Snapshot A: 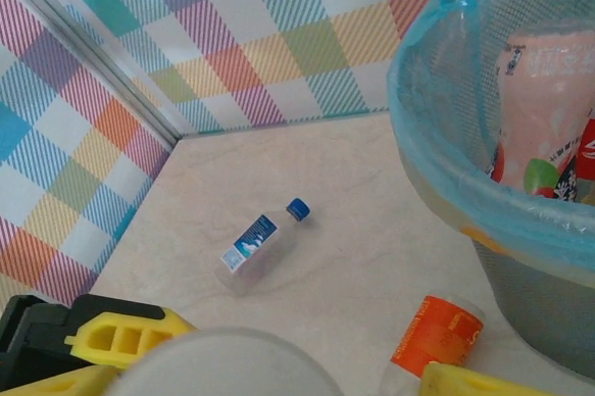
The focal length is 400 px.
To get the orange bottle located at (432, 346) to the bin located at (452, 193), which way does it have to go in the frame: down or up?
up
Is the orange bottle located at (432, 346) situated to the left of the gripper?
no
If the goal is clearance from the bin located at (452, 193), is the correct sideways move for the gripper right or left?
left
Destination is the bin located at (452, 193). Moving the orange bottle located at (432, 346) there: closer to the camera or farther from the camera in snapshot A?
closer
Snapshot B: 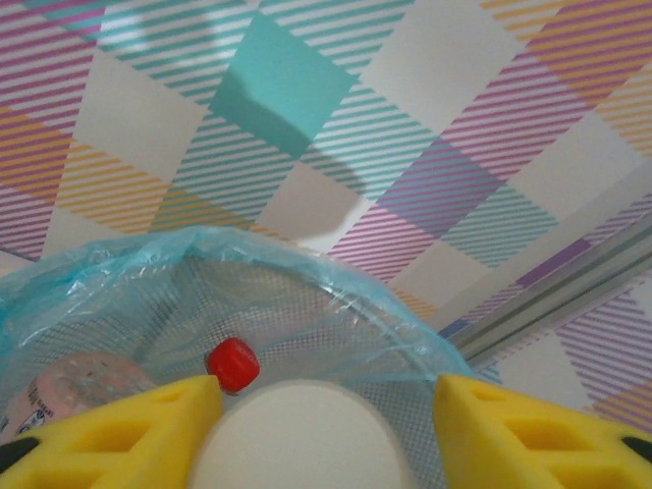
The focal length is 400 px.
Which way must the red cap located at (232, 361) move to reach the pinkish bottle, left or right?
left
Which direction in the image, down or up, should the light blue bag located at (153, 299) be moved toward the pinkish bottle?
down
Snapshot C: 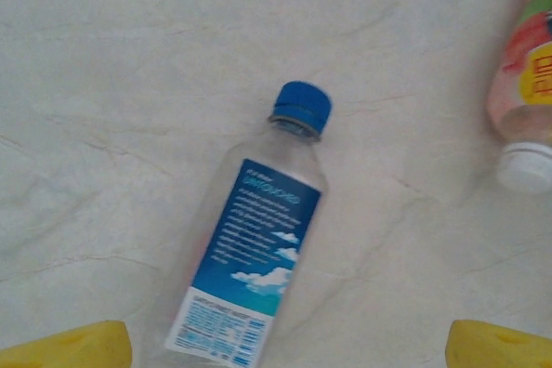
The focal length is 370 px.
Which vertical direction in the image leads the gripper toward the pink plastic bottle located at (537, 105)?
up
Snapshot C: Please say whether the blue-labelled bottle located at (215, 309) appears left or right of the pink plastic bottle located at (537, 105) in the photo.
left
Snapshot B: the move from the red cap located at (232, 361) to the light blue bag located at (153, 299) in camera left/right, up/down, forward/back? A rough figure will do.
left: 3 centimetres, then up: 4 centimetres, then back: 5 centimetres
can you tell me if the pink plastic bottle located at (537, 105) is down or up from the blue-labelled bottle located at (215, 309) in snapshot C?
up
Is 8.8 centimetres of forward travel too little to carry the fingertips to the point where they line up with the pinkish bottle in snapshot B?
no
